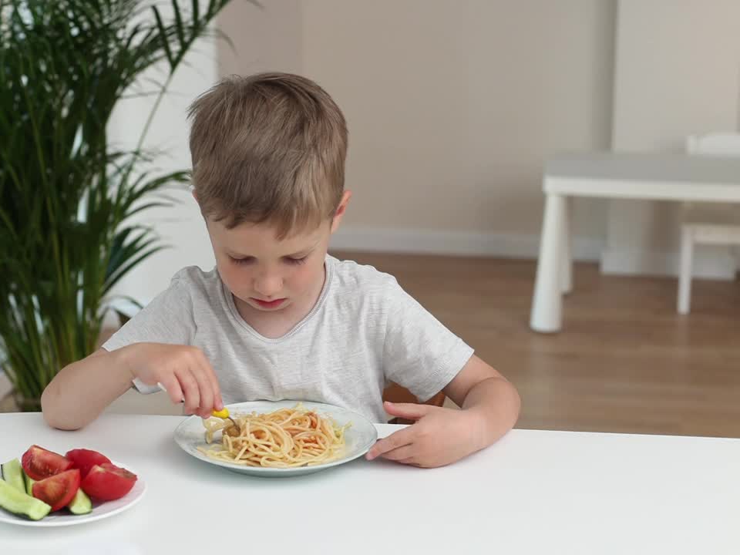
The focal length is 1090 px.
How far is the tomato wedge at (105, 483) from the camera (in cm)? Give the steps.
Edge pixels: (81, 480), (137, 480)
Actual span: about 5.6 cm
Span in pixels = 137 - 81 = 56 px
Depth = focal length * actual span / span in pixels = 1090 * 5.6 / 56 = 109.0 cm
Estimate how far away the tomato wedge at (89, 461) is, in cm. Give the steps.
Edge pixels: (65, 455), (111, 462)
Actual span: about 4.8 cm
Span in pixels = sqrt((111 - 65)^2 + (462 - 455)^2) = 47 px
Depth = focal length * actual span / span in pixels = 1090 * 4.8 / 47 = 111.3 cm
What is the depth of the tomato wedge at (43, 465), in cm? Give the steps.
Edge pixels: (25, 451), (69, 469)
Actual span: about 4.9 cm
Span in pixels = sqrt((69 - 25)^2 + (469 - 451)^2) = 48 px
Depth = focal length * actual span / span in pixels = 1090 * 4.9 / 48 = 111.3 cm
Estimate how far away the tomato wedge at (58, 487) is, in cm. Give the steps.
Edge pixels: (31, 494), (80, 477)
Actual span: about 5.1 cm
Span in pixels = sqrt((80 - 31)^2 + (494 - 477)^2) = 52 px
Depth = focal length * actual span / span in pixels = 1090 * 5.1 / 52 = 106.9 cm
